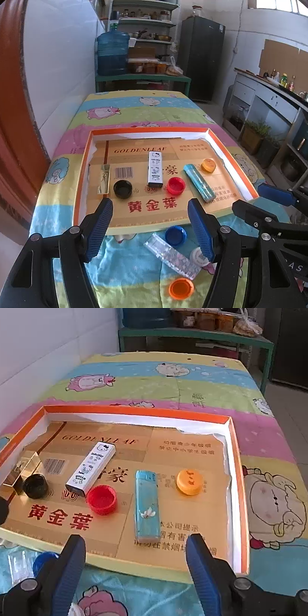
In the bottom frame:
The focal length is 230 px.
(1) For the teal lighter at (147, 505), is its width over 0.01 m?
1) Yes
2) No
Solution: 1
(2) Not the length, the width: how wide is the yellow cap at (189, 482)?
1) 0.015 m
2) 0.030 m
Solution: 2
